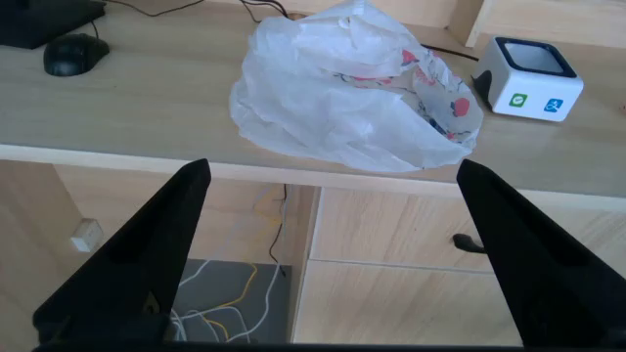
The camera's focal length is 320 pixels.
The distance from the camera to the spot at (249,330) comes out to 111.9 centimetres.
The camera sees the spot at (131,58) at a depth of 45.6 centimetres.
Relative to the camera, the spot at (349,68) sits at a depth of 47.7 centimetres.
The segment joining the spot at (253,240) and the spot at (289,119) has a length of 90.7 centimetres.
